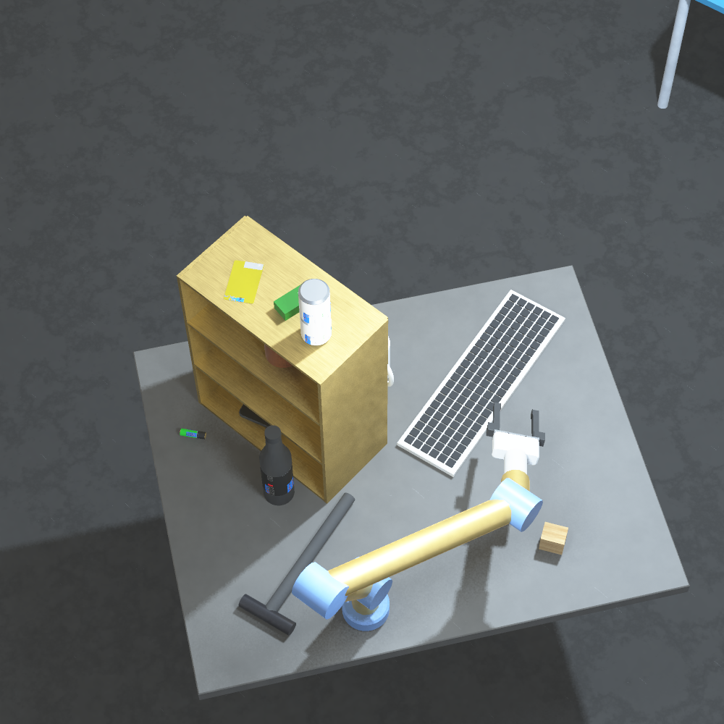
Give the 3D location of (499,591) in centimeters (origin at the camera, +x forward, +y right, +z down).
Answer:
(316.5, 25.6, 42.8)

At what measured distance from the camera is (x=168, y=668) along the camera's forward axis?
3.764m

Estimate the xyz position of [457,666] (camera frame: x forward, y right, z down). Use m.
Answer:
(3.761, 0.211, 0.674)

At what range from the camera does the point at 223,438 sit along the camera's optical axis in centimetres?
334.5

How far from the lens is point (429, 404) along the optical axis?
11.043ft

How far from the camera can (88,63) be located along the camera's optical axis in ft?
15.469

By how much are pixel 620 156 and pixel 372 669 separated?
1.594 m

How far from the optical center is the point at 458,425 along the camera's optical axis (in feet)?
10.946

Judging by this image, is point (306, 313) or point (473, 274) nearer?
point (306, 313)

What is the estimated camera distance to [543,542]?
318.4 cm

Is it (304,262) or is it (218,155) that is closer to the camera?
(304,262)

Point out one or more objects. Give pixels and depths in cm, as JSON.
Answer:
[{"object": "can", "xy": [315, 311], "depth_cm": 284.1}, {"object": "block", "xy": [553, 538], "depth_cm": 317.4}]

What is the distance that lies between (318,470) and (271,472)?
0.167m

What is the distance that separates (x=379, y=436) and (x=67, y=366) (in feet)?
3.914

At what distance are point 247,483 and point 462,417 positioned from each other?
44.2 cm

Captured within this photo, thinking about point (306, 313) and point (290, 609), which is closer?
point (306, 313)

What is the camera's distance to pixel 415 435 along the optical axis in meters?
3.325

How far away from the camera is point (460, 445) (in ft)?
10.867
